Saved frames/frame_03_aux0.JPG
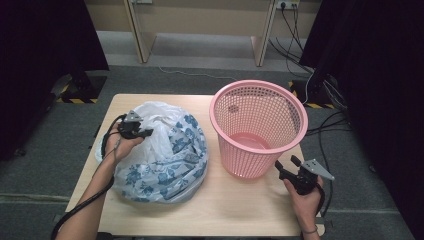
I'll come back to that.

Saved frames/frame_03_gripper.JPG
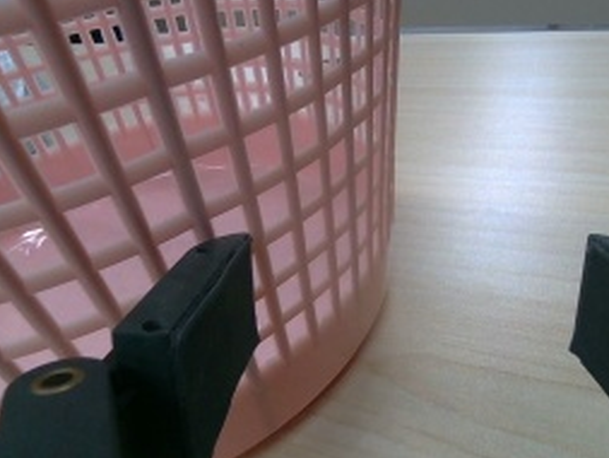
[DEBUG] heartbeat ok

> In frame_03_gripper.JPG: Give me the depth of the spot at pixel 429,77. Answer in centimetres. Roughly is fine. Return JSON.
{"value_cm": 37}
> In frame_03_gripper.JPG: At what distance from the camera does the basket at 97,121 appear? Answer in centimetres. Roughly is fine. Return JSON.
{"value_cm": 9}
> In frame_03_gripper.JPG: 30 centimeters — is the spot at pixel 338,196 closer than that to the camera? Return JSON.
{"value": true}
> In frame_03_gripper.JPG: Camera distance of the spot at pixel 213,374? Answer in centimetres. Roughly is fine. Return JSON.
{"value_cm": 8}
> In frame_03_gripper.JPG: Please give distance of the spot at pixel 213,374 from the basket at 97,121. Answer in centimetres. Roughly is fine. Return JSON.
{"value_cm": 4}
